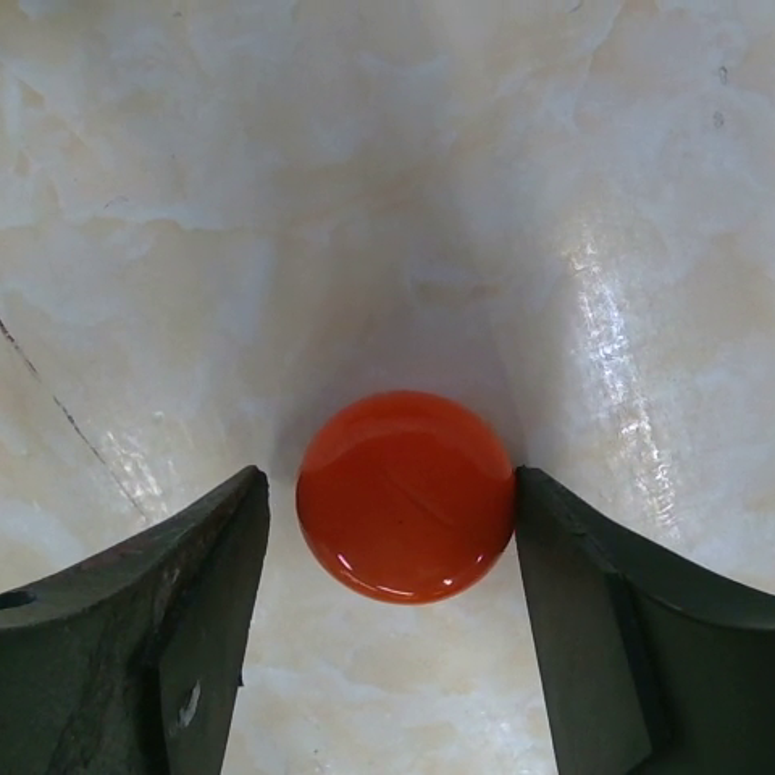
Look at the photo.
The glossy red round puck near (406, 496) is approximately five centimetres in width.
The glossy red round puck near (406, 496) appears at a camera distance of thirteen centimetres.
